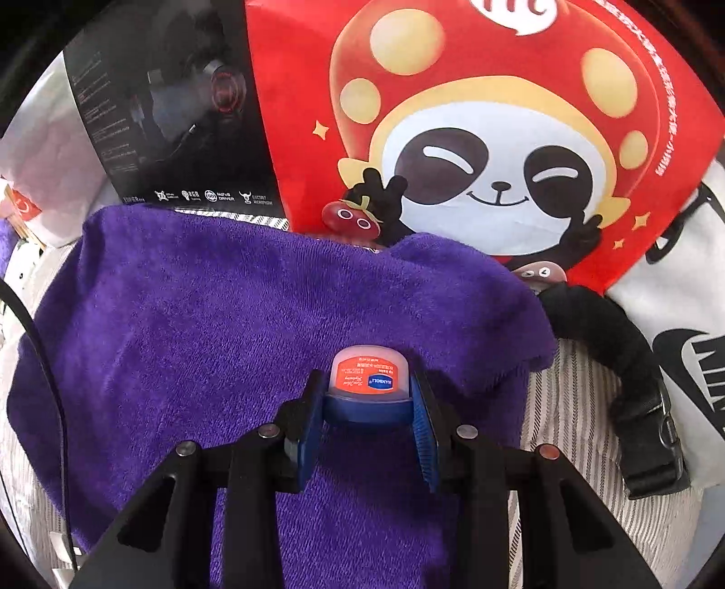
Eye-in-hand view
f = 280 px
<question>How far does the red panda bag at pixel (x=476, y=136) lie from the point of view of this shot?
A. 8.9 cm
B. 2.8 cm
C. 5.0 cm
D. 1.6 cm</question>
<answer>A</answer>
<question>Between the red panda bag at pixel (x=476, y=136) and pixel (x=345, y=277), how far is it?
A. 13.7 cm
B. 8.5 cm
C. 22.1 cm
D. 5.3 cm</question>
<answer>B</answer>
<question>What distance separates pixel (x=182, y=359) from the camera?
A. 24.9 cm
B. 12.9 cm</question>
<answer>B</answer>
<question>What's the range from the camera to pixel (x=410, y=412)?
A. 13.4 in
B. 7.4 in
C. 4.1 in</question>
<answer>C</answer>
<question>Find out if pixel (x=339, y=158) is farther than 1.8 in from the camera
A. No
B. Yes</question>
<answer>B</answer>
